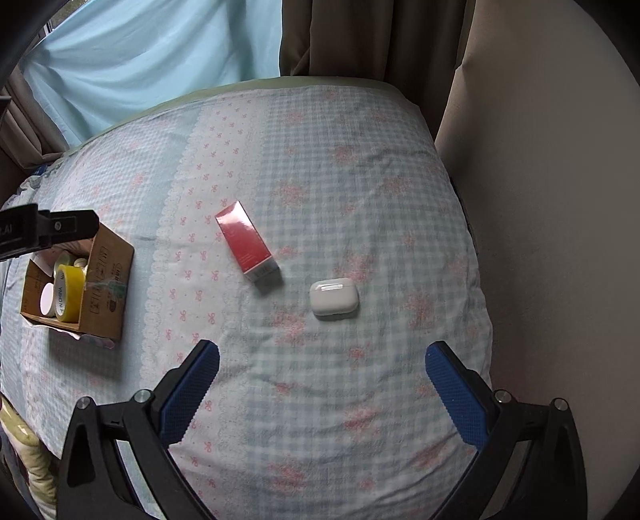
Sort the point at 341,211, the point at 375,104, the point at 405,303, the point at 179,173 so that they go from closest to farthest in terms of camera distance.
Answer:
the point at 405,303
the point at 341,211
the point at 179,173
the point at 375,104

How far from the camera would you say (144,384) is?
272 mm

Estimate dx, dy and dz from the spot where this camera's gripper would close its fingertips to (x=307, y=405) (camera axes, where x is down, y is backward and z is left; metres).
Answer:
(0.123, -0.138, 0.016)

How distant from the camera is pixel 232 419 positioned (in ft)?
0.855

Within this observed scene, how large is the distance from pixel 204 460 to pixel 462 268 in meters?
0.461

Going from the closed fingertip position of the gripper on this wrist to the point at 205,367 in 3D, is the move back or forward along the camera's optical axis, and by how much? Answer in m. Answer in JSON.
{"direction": "back", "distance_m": 0.034}

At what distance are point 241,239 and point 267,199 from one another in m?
0.097

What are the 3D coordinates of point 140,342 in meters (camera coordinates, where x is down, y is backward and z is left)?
(0.108, -0.295, 0.278)

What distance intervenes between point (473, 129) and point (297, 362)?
0.648 m

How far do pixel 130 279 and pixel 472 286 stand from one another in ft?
1.818

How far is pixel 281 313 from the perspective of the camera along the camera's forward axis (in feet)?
1.017

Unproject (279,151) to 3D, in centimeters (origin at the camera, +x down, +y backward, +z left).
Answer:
(-22.0, -39.9, 7.2)

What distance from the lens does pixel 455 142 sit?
0.544 metres

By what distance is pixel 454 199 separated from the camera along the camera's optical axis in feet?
1.254

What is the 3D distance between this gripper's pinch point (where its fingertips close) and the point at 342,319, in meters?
0.176

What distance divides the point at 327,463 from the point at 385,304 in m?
0.218

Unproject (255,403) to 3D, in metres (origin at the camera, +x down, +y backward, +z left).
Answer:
(0.163, -0.269, 0.080)

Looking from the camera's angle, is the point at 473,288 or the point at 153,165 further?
the point at 153,165

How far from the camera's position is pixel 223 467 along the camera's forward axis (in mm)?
230

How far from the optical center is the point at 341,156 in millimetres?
390

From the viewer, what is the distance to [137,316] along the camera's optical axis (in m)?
0.310

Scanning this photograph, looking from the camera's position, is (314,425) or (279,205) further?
(279,205)

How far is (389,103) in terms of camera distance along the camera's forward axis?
0.454 meters

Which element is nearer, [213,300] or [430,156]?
[213,300]

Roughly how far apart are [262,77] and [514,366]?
114.2 cm

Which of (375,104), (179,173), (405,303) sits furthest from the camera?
(375,104)

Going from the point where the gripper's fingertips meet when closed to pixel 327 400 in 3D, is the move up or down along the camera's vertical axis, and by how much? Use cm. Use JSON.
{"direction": "down", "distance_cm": 11.6}
